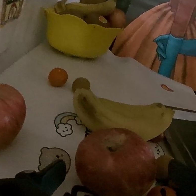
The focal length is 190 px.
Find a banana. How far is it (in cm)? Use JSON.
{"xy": [122, 116], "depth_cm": 22.8}
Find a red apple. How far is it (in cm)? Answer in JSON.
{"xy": [115, 164], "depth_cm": 13.6}
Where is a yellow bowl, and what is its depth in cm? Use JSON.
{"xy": [77, 38], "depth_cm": 38.2}
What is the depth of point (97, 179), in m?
0.14
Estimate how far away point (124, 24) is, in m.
0.44
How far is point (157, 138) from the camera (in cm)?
26.4
